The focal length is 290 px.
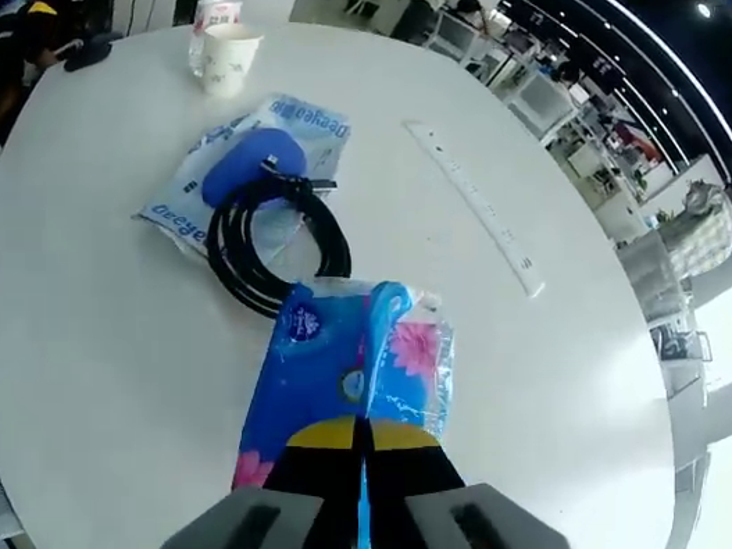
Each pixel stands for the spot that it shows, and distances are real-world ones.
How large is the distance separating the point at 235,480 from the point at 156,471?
65 mm

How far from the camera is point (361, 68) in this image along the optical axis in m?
0.444

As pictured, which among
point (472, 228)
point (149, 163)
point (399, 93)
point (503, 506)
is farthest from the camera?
point (399, 93)

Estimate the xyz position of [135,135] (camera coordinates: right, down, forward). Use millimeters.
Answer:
(-232, -146, 205)

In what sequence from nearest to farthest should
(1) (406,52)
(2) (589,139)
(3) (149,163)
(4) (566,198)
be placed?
(3) (149,163), (4) (566,198), (1) (406,52), (2) (589,139)

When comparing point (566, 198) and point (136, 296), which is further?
point (566, 198)

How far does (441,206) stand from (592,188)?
11.595 ft

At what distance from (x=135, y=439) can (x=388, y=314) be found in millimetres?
167

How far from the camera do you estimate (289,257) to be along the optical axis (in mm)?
216

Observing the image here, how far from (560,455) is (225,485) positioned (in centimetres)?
32.9

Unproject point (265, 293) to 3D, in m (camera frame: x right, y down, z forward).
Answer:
(-0.062, 0.012, 0.176)

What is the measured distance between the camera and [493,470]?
7.65 inches

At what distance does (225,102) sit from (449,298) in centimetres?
32.7

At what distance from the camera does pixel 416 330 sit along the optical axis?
131mm

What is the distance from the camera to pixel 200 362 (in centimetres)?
15.6

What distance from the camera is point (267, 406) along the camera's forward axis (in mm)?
121

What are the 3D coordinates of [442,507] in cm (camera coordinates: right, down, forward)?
(1.8, 5.4, 5.1)

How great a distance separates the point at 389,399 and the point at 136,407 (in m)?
0.151

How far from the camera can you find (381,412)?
11.2cm

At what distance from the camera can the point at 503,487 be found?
0.620 ft

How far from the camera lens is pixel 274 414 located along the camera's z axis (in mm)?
119

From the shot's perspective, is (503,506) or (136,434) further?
(136,434)

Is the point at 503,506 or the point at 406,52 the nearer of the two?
the point at 503,506
